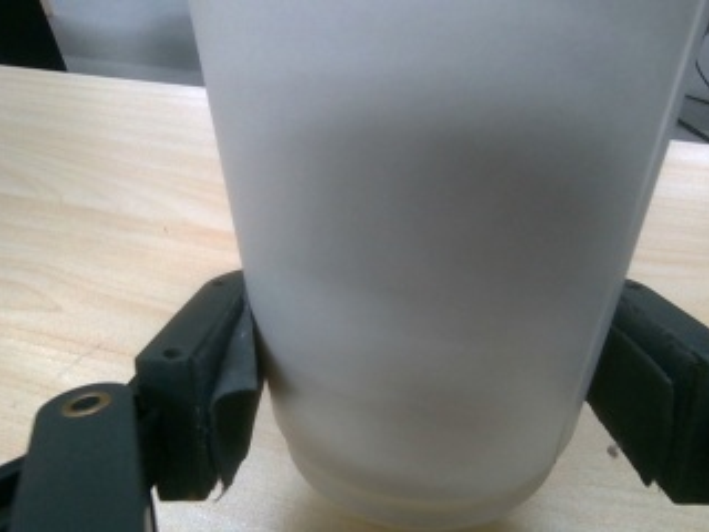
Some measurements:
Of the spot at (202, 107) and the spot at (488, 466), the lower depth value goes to the spot at (488, 466).
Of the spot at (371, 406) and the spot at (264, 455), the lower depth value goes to the spot at (371, 406).
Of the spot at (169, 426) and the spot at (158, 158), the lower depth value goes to the spot at (169, 426).
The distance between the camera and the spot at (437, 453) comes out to 7.1 centimetres.
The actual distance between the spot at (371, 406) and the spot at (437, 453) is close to 1.3 centimetres.
